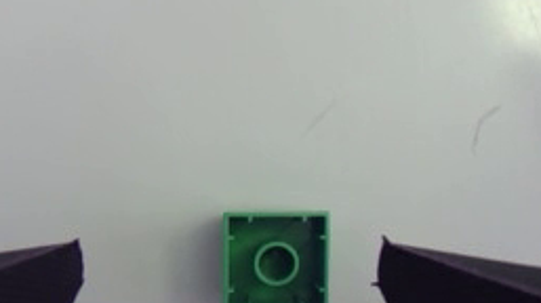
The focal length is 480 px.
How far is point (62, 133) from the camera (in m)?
0.168
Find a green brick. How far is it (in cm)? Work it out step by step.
Pixel: (274, 259)
Edges: (224, 264), (327, 264)
Size in the image = 327 - 224 = 103 px
Real size: about 3.1 cm
Distance = focal length * real size / size in the image = 480 * 3.1 / 103 = 14.4 cm
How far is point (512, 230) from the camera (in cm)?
15.4
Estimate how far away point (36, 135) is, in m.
0.168
